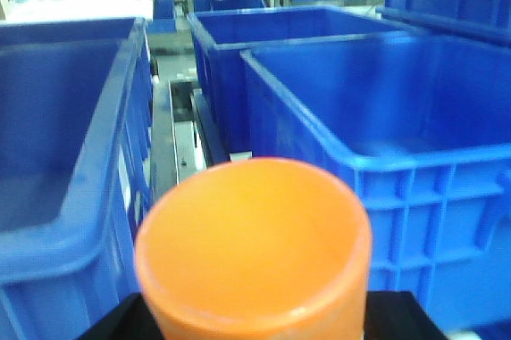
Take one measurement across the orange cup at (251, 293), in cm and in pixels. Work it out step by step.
Physical span: about 4.1 cm
Edges: (142, 293), (365, 293)
Span in the image = 365 - 142 = 223 px
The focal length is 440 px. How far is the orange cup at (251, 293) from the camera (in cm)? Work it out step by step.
Depth = focal length * physical span / span in the image = 440 * 4.1 / 223 = 8.1 cm
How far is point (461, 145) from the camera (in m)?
0.64
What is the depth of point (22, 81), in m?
0.60
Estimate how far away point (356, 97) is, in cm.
66.7
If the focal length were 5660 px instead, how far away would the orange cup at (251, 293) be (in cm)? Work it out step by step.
Depth = focal length * physical span / span in the image = 5660 * 4.1 / 223 = 104.1 cm
